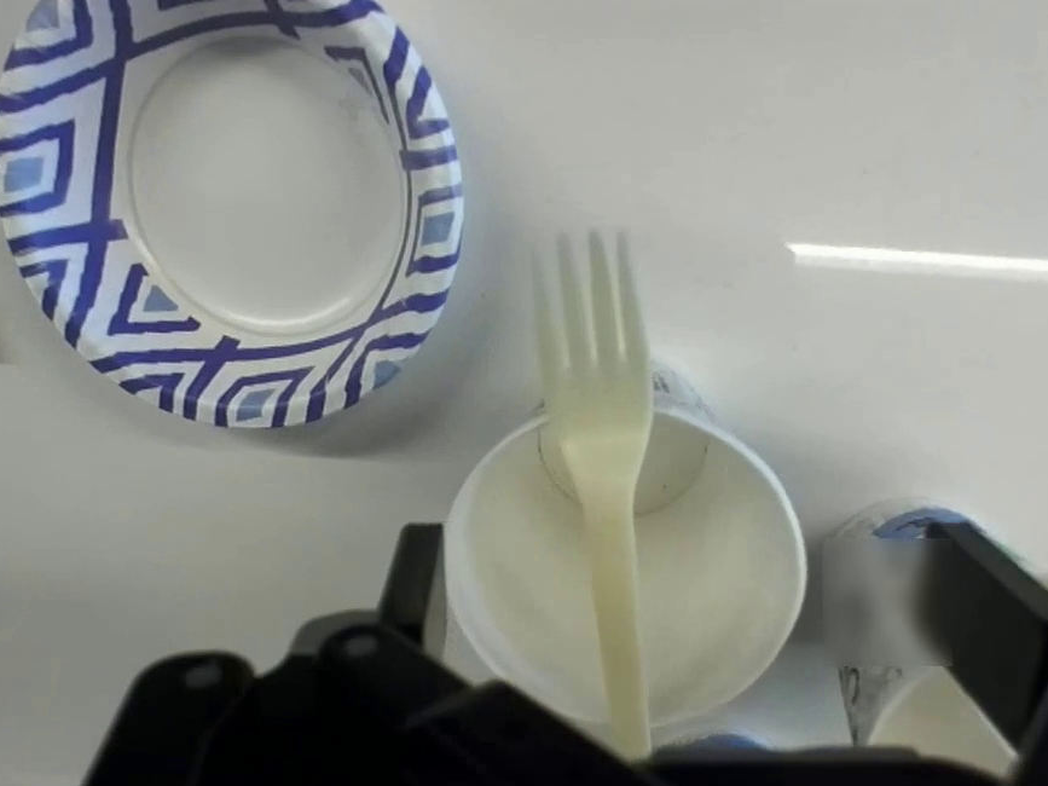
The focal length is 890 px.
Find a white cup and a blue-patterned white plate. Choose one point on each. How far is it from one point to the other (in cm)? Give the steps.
White cup: pixel (722, 545), depth ≈ 26.9 cm
Blue-patterned white plate: pixel (227, 167), depth ≈ 30.5 cm
Gap in the image plane ≈ 20.5 cm
Depth gap = 30.5 − 26.9 = 3.6 cm
Straight-line distance = √(gap in the image plane² + depth gap²) = √(20.5² + 3.6²) = 20.8 cm
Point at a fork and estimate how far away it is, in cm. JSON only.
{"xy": [603, 352], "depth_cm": 18.7}
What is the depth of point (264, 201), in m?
0.307
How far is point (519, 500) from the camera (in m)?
0.248
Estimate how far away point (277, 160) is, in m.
0.302
